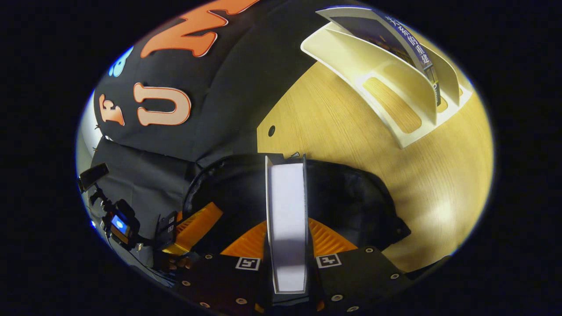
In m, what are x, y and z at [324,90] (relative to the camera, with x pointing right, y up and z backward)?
(0.135, 0.258, -0.379)

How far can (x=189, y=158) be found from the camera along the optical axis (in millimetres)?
904

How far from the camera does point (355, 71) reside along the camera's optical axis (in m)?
0.238

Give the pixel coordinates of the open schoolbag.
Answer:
(355, 197)

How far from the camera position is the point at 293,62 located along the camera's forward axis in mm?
398

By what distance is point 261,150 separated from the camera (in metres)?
0.697

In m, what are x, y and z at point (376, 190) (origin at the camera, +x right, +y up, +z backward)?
(0.172, -0.059, -0.210)

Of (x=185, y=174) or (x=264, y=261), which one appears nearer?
(x=264, y=261)

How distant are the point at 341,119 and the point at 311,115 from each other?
4.81 inches

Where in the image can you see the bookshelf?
[387, 74]

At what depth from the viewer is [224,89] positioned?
452 millimetres

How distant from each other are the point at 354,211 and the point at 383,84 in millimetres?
328

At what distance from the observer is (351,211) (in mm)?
235

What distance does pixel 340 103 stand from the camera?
0.326 meters

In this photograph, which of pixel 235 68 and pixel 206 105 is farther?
pixel 206 105

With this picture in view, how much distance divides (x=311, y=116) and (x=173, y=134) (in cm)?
72.0

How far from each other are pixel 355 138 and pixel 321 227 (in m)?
0.248

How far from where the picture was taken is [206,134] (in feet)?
2.325
